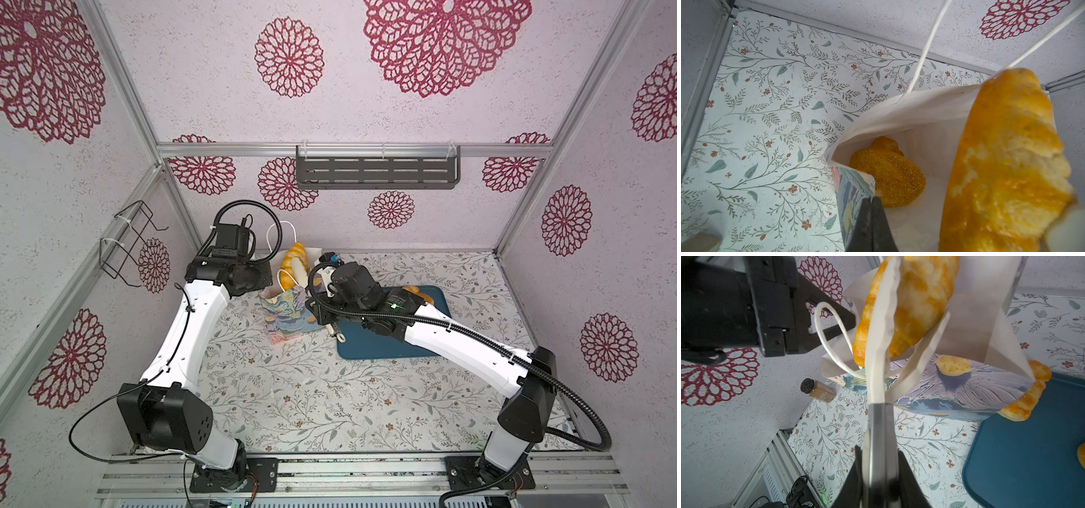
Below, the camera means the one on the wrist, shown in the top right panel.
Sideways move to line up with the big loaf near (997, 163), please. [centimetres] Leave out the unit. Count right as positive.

8.2

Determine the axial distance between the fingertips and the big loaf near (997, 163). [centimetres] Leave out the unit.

0.8

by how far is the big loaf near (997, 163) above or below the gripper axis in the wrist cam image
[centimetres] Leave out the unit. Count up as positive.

2.7

